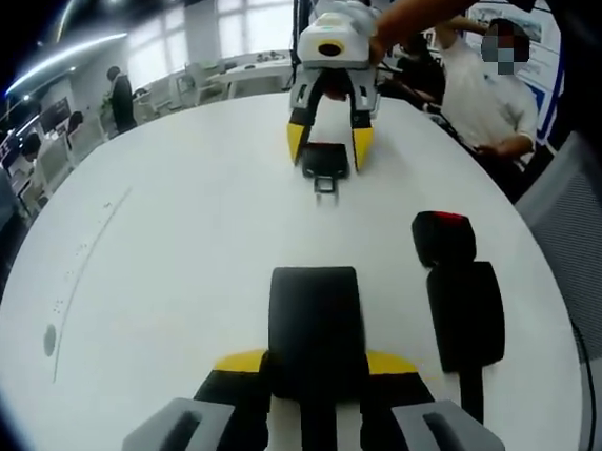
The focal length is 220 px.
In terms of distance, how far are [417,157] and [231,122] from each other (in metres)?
0.340

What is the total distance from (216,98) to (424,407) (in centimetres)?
292.4

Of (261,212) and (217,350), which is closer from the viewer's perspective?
(217,350)

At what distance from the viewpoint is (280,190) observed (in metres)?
0.226

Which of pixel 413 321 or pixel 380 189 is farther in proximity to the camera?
pixel 380 189

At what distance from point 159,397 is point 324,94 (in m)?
0.367

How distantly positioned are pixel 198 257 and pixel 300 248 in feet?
0.282

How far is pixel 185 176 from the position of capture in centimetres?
26.2

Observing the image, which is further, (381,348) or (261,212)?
(261,212)

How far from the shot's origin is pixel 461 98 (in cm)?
66.0

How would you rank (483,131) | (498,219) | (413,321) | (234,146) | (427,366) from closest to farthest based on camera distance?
(427,366), (413,321), (498,219), (234,146), (483,131)

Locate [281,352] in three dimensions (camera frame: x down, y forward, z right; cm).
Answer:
(6.0, 9.4, -1.0)

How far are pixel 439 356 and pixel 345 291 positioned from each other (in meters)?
0.085

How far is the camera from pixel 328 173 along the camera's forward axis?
233mm

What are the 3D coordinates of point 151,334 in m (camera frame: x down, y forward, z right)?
(0.077, 0.123, -0.112)

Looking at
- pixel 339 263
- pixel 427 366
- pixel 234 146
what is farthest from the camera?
pixel 234 146

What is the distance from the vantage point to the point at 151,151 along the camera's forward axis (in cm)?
34.4

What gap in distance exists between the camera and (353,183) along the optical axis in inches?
9.21

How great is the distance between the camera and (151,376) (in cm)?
10.1

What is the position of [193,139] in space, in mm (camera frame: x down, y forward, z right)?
(-160, 352, -196)

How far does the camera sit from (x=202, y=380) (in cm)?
10.5

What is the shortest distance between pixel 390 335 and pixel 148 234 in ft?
0.770

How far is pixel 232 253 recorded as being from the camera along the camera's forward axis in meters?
0.173
